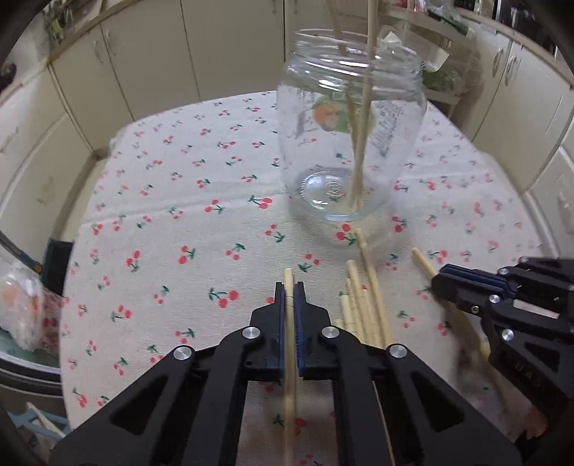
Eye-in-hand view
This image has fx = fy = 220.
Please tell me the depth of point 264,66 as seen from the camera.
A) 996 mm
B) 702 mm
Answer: B
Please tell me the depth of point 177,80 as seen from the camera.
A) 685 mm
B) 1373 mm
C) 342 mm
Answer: A
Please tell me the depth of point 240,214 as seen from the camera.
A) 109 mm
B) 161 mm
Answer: B
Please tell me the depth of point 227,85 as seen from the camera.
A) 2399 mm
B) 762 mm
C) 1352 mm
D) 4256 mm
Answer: B
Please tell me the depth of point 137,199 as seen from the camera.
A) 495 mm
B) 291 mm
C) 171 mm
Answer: C
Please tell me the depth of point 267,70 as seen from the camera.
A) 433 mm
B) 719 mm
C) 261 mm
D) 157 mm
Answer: B
